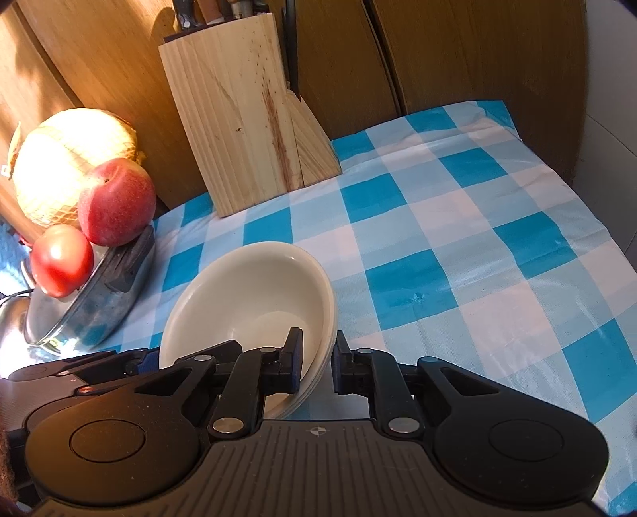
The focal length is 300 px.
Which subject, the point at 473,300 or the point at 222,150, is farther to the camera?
the point at 222,150

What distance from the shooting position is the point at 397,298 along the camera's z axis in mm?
206

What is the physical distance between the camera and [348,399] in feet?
0.573

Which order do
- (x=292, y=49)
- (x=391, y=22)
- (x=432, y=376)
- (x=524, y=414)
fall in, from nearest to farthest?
1. (x=524, y=414)
2. (x=432, y=376)
3. (x=292, y=49)
4. (x=391, y=22)

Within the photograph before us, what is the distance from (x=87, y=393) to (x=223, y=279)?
106 millimetres

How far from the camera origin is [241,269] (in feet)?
0.573

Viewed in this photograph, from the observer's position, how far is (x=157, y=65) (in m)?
0.255

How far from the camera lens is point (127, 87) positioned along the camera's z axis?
264 millimetres

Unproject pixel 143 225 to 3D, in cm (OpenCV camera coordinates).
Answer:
(-16.9, -4.2, 25.2)

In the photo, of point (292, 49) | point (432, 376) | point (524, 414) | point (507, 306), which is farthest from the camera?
point (292, 49)

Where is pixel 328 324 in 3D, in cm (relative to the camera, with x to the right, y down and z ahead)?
(0.4, 2.3, 12.4)

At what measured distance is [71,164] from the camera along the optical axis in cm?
21.1

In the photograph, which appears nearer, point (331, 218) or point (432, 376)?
point (432, 376)

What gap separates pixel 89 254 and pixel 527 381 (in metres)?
0.368

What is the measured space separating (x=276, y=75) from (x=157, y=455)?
0.289 meters

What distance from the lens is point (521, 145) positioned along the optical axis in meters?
0.257

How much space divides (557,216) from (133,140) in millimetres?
449

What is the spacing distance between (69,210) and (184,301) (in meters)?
0.211

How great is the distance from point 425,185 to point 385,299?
0.130 meters

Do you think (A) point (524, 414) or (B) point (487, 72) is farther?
(B) point (487, 72)

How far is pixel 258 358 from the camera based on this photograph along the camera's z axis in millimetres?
93

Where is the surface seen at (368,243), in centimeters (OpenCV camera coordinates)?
(4.3, -2.2, 24.7)

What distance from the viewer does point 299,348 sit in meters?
0.117
